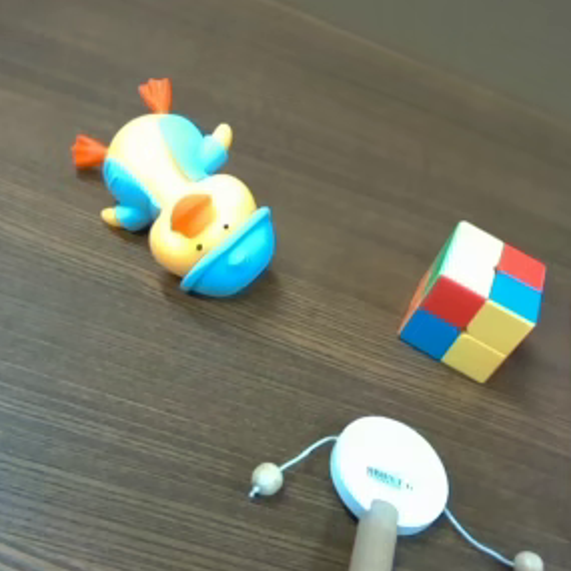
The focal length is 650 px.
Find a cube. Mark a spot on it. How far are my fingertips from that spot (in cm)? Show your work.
Where the fingertips would meet: pixel (295, 494), depth ≈ 9.5 cm
Cube: pixel (471, 315), depth ≈ 30.7 cm
Ahead = object depth - fingertip depth = 30.7 - 9.5 = 21.2 cm
Right of the fingertips ≈ 8.1 cm
Down from the fingertips ≈ -1.0 cm
Distance = √(ahead² + right² + down²) = √(21.2² + 8.1² + (-1.0)²) = 22.7 cm
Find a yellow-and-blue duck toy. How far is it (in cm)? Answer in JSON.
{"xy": [195, 209], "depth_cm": 28.4}
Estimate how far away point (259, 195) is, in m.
0.38
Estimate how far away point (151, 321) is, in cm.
29.1
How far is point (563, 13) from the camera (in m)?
0.55
